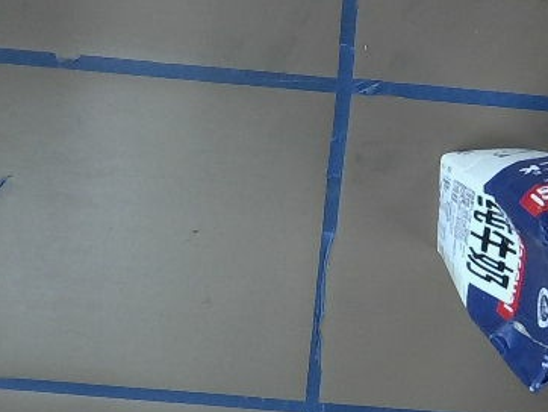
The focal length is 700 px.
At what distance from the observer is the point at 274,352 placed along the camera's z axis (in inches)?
20.36

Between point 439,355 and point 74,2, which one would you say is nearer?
point 74,2

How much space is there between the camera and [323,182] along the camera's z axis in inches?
19.01

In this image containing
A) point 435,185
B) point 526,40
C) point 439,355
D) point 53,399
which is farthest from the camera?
point 53,399

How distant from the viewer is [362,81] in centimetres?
46.4

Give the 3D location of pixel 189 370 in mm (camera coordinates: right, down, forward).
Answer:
(-61, 121, 526)

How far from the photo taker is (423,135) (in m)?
0.469

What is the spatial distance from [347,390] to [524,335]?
0.226 meters

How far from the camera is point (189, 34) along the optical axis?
46.6 centimetres

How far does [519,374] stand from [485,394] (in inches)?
8.65

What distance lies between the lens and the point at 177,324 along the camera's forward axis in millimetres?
518

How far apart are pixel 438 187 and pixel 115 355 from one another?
0.864 feet

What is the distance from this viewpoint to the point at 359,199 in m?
0.483

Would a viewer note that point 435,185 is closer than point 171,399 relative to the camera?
Yes

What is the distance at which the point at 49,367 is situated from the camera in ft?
1.755

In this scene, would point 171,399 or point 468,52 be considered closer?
point 468,52

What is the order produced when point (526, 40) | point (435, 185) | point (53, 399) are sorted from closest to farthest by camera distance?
point (526, 40)
point (435, 185)
point (53, 399)

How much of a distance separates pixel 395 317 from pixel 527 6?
231 mm

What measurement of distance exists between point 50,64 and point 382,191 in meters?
0.236

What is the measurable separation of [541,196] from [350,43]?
193 mm

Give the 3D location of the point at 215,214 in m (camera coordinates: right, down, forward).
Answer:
(-0.040, 0.006, 0.495)

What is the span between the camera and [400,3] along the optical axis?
1.473 feet

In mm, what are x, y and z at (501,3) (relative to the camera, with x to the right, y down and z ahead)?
(147, -131, 443)
